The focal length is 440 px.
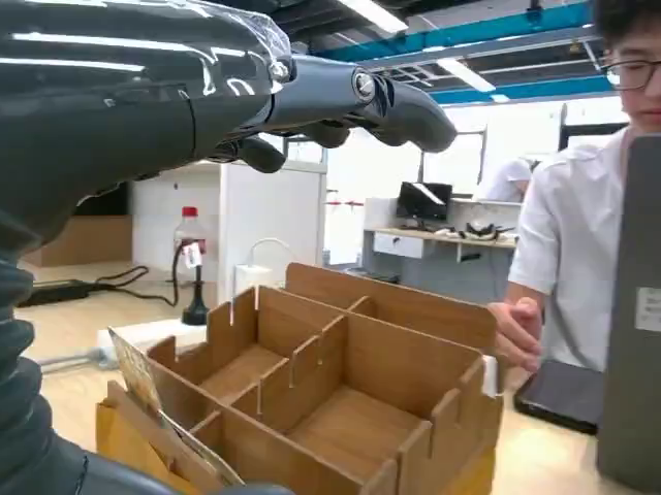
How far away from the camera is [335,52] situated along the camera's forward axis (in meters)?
4.377

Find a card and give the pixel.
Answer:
(139, 374)

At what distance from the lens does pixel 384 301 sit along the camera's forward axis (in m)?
0.339

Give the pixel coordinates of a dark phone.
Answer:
(564,392)

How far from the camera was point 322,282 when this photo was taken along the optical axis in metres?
0.370

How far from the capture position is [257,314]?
38.3cm

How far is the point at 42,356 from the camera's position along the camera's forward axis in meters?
0.489

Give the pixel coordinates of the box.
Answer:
(379,361)

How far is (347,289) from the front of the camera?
35.7 centimetres
